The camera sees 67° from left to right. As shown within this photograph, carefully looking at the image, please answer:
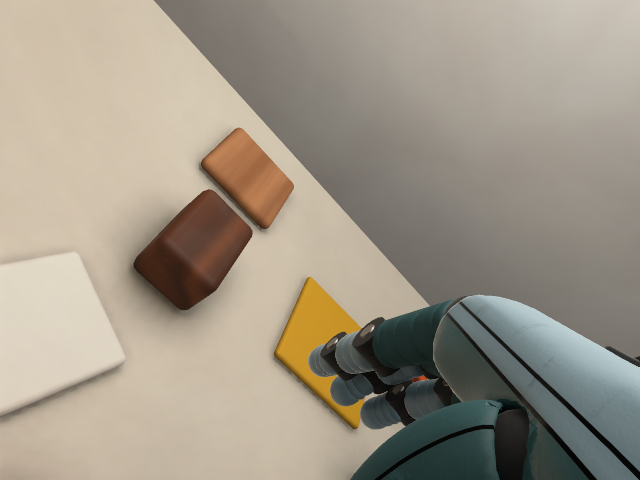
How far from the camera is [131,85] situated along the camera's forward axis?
490mm

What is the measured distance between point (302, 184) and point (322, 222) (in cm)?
5.7

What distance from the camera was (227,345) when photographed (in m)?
0.422

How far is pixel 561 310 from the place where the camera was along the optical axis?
3.235 feet

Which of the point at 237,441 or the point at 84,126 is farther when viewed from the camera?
the point at 84,126

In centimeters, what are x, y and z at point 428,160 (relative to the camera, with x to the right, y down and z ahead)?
(19.6, -14.4, 88.1)

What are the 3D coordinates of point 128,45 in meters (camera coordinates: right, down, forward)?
(-0.203, -0.206, 0.516)

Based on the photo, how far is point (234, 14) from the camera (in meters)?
0.825

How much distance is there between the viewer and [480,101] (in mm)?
803

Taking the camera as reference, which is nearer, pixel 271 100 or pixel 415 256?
pixel 271 100

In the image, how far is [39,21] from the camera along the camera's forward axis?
0.441 m

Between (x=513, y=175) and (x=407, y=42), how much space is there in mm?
295

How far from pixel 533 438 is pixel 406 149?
844 millimetres

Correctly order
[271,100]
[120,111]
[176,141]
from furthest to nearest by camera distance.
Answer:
[271,100] > [176,141] > [120,111]

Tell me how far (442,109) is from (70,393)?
2.323ft

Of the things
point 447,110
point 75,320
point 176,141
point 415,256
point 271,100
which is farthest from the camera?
point 415,256

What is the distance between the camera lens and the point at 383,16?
30.27 inches

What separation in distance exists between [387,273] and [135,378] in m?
0.418

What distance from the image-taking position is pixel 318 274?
0.570 metres

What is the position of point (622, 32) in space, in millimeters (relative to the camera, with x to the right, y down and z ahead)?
(436, -299, 702)

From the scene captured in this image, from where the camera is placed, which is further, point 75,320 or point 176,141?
point 176,141

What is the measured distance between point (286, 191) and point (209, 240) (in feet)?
0.652

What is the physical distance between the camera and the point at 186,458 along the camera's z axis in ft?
1.136
